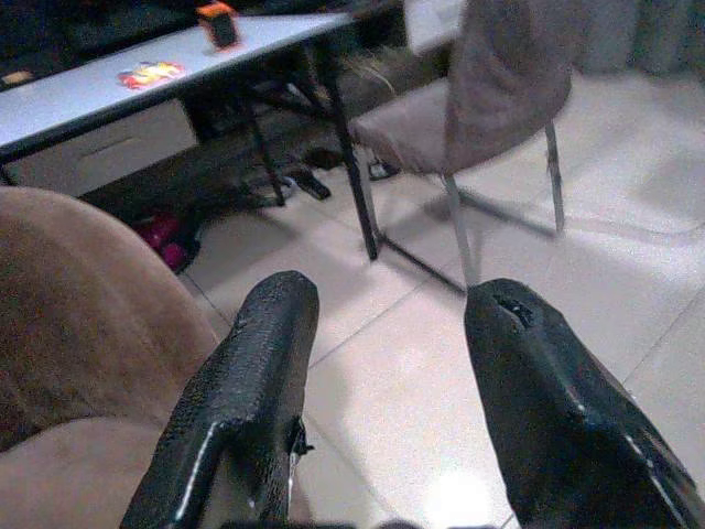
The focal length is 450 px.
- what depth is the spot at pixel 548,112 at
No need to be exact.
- The spot at pixel 548,112 sits about 100 cm away.
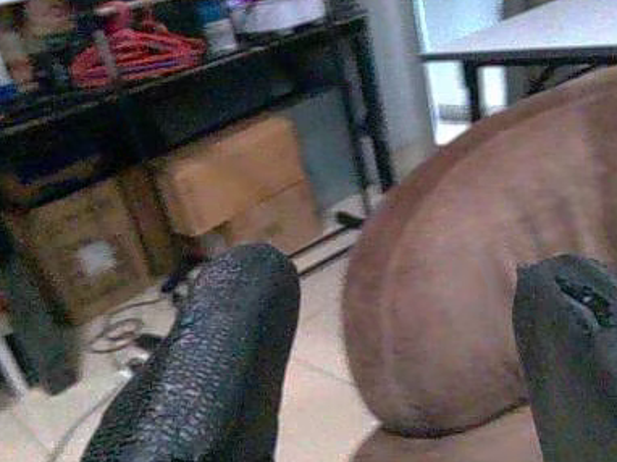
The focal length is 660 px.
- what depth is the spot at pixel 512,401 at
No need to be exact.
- The spot at pixel 512,401 sits about 77 cm away.
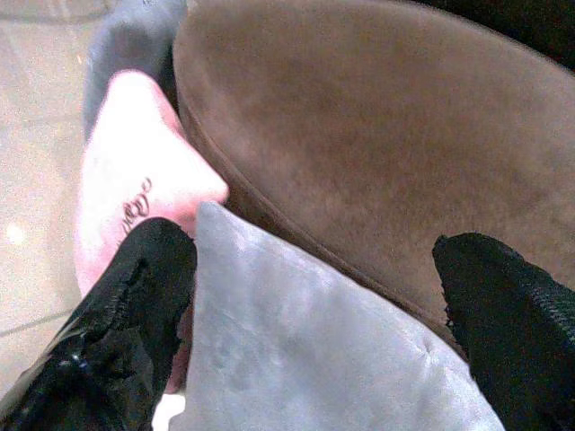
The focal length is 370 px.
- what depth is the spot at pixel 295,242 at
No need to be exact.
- The spot at pixel 295,242 sits about 28 cm away.
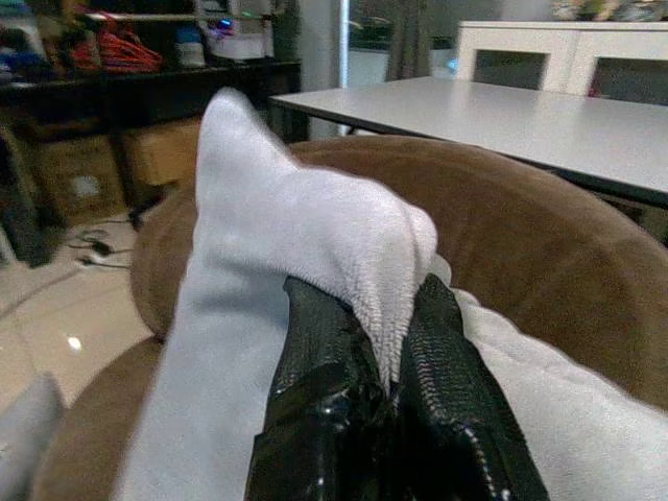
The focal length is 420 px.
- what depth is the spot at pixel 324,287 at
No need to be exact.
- The spot at pixel 324,287 sits about 8 cm away.
